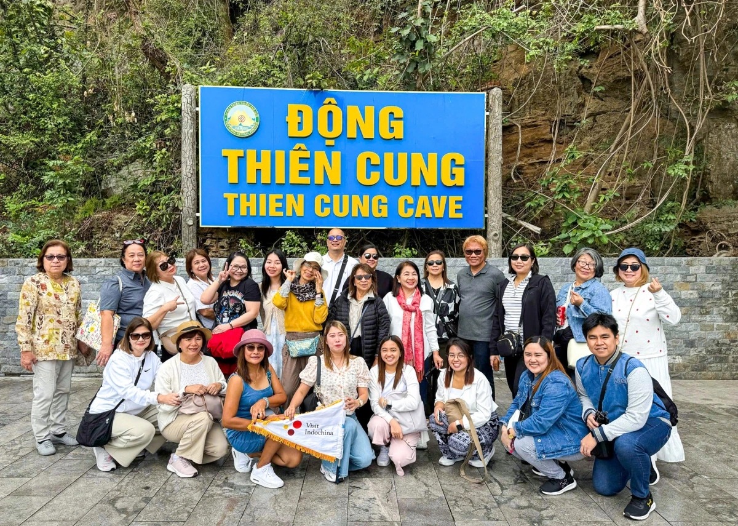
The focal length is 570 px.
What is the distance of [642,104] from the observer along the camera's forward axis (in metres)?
8.82

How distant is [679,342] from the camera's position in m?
7.25

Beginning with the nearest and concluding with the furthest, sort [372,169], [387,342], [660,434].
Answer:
[660,434] → [387,342] → [372,169]

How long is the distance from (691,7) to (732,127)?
233 cm

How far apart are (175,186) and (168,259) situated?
3.76 meters

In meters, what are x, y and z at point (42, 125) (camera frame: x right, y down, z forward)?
(-5.06, -2.12, 8.77)

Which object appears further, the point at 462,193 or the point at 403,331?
the point at 462,193

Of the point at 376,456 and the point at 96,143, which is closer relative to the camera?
the point at 376,456

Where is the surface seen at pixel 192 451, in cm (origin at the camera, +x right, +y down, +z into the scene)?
(-124, 133, 399)

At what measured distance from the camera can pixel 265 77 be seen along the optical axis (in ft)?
27.1

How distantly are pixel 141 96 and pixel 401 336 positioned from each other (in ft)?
21.6

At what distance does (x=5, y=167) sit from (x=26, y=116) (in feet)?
3.26

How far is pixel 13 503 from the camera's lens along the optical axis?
350 cm

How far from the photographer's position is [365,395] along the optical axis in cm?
410

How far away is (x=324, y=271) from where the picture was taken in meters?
5.05

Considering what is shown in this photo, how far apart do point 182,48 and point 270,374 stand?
729 centimetres

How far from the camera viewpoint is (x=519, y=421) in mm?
3842

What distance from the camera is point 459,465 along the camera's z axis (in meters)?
4.21

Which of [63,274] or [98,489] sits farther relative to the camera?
[63,274]

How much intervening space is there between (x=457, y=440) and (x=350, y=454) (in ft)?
2.52

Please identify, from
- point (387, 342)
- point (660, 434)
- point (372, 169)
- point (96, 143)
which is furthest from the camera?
point (96, 143)

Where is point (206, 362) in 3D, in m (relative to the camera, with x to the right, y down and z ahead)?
(-1.21, 0.75, 4.23)

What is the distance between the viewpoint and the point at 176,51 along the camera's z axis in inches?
350
